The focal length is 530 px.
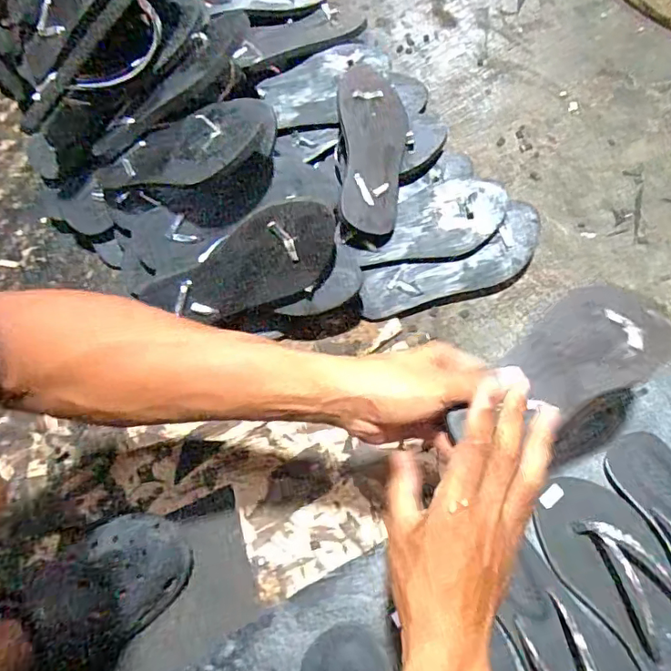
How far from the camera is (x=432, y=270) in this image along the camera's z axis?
2.104ft

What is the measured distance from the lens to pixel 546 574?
500mm

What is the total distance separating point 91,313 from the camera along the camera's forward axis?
0.375m

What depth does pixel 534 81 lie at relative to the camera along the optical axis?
76.5 cm

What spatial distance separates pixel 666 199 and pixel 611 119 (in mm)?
155

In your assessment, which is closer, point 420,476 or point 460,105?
point 420,476

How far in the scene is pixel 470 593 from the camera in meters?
0.323

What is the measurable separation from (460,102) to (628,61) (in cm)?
27.7

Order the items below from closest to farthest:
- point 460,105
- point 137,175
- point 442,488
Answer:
1. point 442,488
2. point 137,175
3. point 460,105

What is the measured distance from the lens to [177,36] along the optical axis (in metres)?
0.591

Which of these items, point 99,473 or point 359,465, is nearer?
point 359,465

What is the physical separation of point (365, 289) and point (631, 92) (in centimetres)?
52.1

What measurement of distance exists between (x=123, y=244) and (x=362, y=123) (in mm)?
346

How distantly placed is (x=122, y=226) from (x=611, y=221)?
2.092ft

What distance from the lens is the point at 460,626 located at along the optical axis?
0.316m

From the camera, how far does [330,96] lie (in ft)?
2.282

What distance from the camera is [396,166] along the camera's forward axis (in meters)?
0.641

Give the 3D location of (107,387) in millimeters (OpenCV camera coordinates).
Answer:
(-145, 31, 374)

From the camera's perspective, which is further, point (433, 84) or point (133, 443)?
point (433, 84)

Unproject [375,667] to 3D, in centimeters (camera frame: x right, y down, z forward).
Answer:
(4.0, 29.4, 49.6)

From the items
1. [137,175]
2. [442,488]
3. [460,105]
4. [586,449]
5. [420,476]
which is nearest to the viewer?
[442,488]

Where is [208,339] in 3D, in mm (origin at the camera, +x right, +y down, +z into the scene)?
(-85, 0, 383)

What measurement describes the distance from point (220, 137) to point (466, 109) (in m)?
0.402
